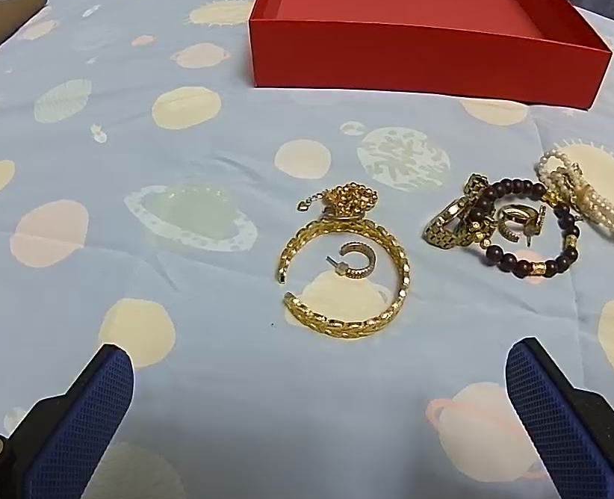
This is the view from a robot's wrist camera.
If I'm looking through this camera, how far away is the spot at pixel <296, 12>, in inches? Around 14.0 in
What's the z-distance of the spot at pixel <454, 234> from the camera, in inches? Around 8.1 in
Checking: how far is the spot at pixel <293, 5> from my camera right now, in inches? Around 14.4 in
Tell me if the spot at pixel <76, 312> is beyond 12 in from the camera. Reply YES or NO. NO
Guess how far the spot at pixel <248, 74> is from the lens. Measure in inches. Around 11.8 in
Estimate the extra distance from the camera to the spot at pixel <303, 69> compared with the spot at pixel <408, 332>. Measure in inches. Around 3.5 in
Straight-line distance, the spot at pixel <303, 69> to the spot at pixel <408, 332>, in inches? Around 7.0 in
